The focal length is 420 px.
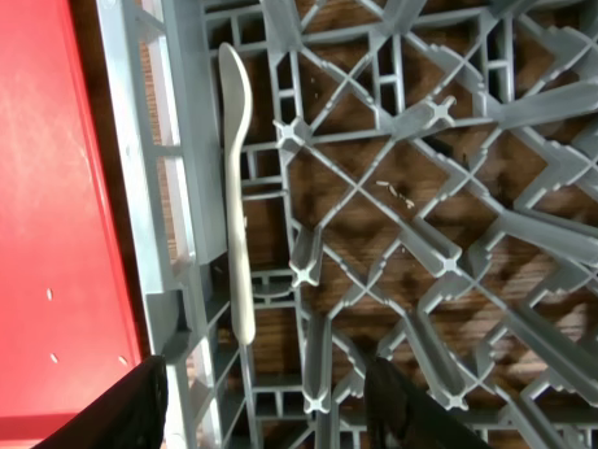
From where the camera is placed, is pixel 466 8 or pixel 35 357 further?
pixel 35 357

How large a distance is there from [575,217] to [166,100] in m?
0.218

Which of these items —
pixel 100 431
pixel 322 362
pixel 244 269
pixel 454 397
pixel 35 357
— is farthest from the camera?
pixel 35 357

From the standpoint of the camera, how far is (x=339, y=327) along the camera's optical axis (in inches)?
9.97

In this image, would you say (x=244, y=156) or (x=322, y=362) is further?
(x=244, y=156)

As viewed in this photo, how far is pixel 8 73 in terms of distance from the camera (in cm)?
24.8

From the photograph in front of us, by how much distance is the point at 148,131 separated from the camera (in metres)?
0.156

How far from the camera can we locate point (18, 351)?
277 millimetres

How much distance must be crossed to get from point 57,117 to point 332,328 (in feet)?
0.695

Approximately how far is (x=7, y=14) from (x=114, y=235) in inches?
5.98

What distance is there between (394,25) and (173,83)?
0.359 ft

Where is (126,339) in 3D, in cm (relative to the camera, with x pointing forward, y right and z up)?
(26.7, -11.3, -7.5)

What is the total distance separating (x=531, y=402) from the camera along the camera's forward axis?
0.237 meters

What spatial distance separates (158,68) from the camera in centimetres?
17.5

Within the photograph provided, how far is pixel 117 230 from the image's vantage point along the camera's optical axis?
0.250m

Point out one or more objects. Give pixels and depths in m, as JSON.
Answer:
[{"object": "rack", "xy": [440, 249], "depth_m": 0.160}]

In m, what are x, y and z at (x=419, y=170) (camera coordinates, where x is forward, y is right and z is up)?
(0.234, 0.065, 0.029)

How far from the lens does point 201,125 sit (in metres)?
0.208
